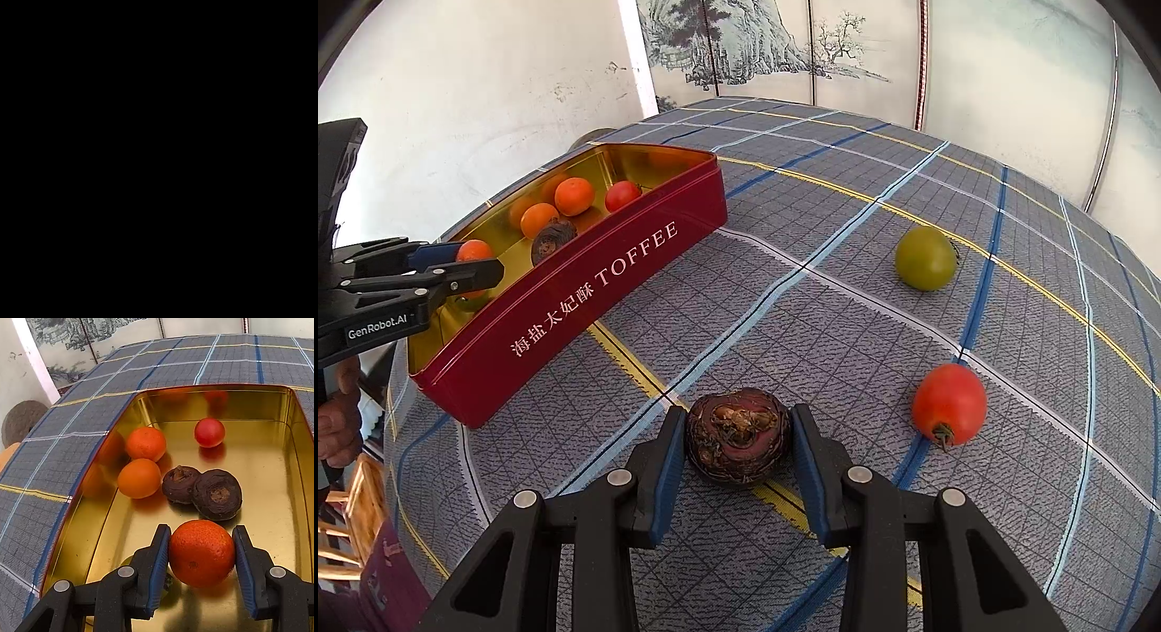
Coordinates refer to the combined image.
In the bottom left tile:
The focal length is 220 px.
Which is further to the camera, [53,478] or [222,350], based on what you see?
[222,350]

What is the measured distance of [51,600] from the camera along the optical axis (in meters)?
0.061

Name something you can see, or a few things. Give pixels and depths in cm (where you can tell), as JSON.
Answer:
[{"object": "green fruit", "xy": [168, 583]}, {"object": "orange mandarin", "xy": [201, 552], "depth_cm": 9.5}, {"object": "red tomato", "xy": [208, 432], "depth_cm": 20.2}]

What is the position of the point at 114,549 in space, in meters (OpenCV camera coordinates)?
(-0.038, 0.063, 0.178)

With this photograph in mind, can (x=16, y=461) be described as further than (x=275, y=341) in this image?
No

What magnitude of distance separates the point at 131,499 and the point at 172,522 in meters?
0.050

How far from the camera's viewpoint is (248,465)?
193 millimetres

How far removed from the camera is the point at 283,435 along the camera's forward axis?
203 millimetres

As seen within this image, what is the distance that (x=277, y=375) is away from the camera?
289 mm

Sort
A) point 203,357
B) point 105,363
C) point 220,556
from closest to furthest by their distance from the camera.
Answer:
point 220,556, point 203,357, point 105,363

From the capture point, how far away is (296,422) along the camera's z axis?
16.8cm

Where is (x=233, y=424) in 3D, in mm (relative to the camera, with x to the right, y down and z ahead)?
(87, -59, 234)

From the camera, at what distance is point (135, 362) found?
0.474 metres

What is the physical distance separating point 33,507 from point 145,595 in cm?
23.7

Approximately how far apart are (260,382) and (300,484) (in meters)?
0.200

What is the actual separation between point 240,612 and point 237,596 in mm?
12

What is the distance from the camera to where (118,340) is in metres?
1.112

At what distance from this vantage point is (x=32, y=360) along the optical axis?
4.368ft
